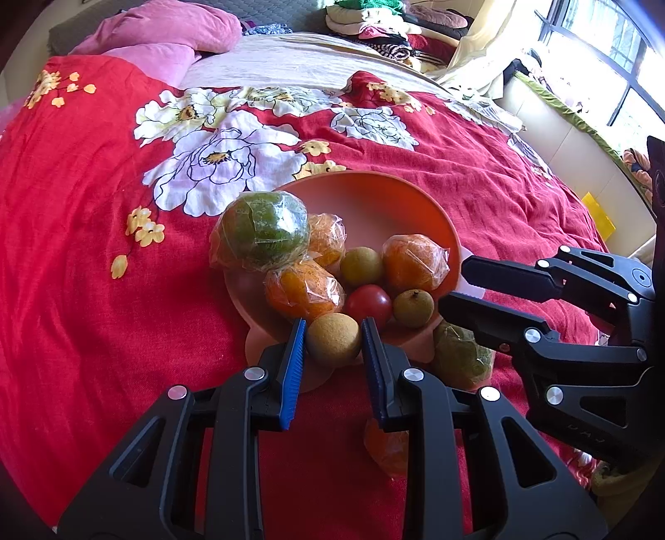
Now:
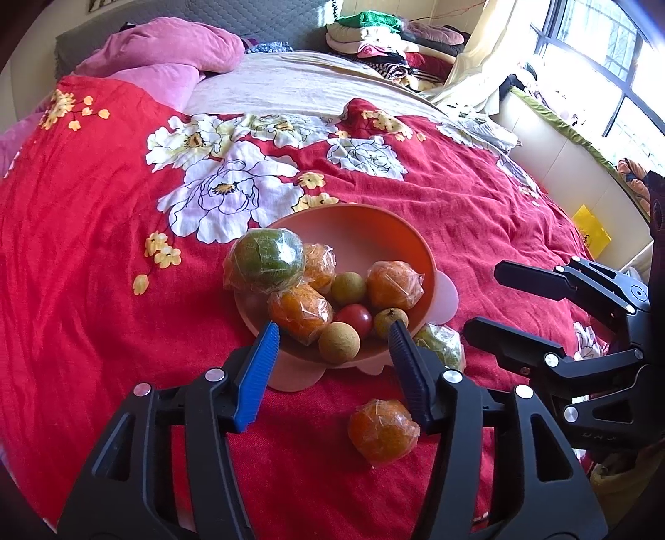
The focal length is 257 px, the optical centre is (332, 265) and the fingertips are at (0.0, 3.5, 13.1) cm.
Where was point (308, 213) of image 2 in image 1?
[311, 180]
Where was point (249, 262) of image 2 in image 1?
[240, 231]
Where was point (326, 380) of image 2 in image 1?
[337, 379]
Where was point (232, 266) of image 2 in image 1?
[220, 239]
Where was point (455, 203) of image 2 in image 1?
[472, 177]
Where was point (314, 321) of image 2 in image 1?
[322, 305]
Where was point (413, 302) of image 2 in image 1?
[439, 281]
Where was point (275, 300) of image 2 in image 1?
[273, 280]
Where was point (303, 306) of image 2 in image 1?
[308, 287]
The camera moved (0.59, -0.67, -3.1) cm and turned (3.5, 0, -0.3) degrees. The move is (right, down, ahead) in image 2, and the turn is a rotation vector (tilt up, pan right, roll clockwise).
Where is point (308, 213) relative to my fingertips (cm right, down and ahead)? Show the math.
In image 1: (311, 180)
Lens distortion: too large to triangulate
Depth by eye ≈ 21.8 cm
Right of the camera = (x − centre x) × depth ÷ focal length = (308 − 332) × 21.8 ÷ 257 = -2.0 cm
Down from the camera = (y − centre y) × depth ÷ focal length = (213 − 265) × 21.8 ÷ 257 = -4.4 cm
From the fingertips = (right, down, depth) − fingertips = (-2.0, -4.4, 21.8) − (0.0, 3.5, 13.1) = (-2.0, -7.9, 8.7) cm
Would the fingertips close on that exact spot? no
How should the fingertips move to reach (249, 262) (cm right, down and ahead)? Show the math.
In image 1: (240, 231)
Lens distortion: small
Corrected for the turn = (240, 231) rotated by (-3.5, 0, 0.3) degrees = (241, 246)
Parallax in y = 246 − 262 = -16 px
Pixels from centre = 246 − 265 = -19 px
Depth = (focal length × move down − pixels from centre × move ahead) ÷ parallax = (257 × (-0.67) − (-19) × (-3.1)) ÷ (-16) = (-172.19 − 58.9) ÷ (-16) = -231.09 ÷ (-16) = 14.4 cm
Right of the camera ≈ -4.8 cm
Down from the camera ≈ -0.2 cm
From the fingertips = (right, down, depth) − fingertips = (-4.8, -0.2, 14.4) − (0.0, 3.5, 13.1) = (-4.8, -3.7, 1.3) cm
Would the fingertips close on that exact spot? no
